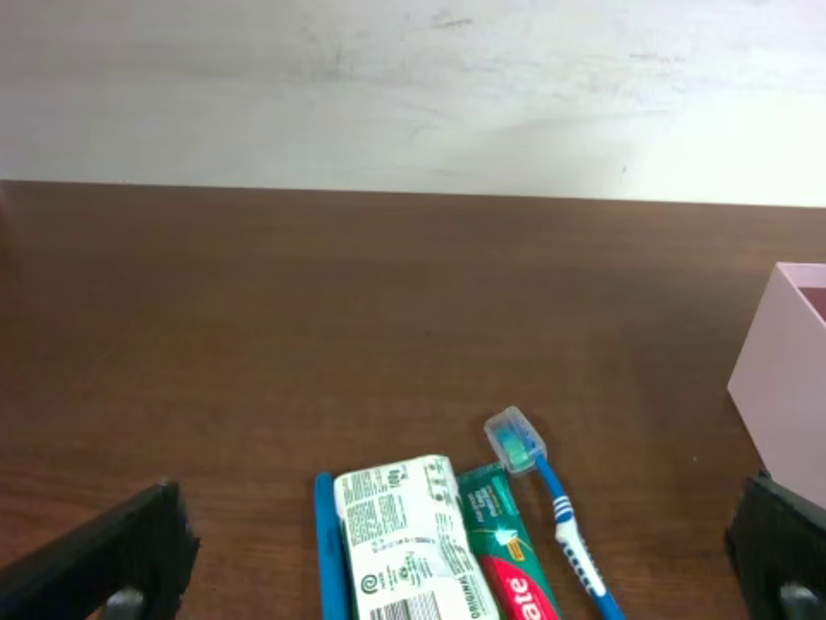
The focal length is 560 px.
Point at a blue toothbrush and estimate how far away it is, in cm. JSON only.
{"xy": [561, 514], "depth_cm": 26.8}
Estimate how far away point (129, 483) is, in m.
0.29
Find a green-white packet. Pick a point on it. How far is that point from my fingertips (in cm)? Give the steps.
Where the fingertips would meet: at (460, 509), depth ≈ 9.5 cm
Green-white packet: at (405, 534), depth ≈ 23.5 cm
Forward = object depth - fingertip depth = 23.5 - 9.5 = 14.0 cm
Right of the fingertips ≈ -2.5 cm
Down from the fingertips ≈ 6.0 cm
Distance = √(forward² + right² + down²) = √(14.0² + (-2.5)² + 6.0²) = 15.4 cm
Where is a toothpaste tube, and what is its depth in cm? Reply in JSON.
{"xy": [506, 560], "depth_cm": 24.1}
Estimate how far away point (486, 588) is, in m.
0.22
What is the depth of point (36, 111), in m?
0.57
